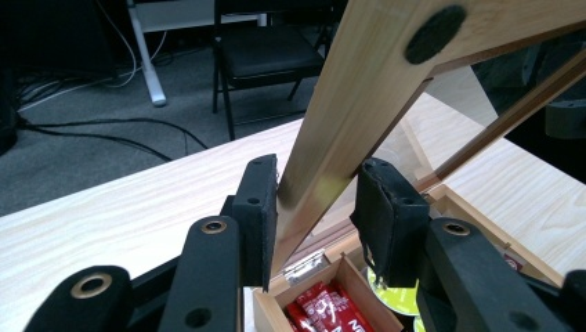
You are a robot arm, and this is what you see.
I'm checking: the surface at (506, 162) further than 0.74m from the camera?
no
Tell me the distance from the viewpoint to the surface at (306, 97). Give it in metres. Leave out the unit.
1.741
Depth reading at the surface at (144, 104)? Give it in metres. Leave out the unit.
1.582
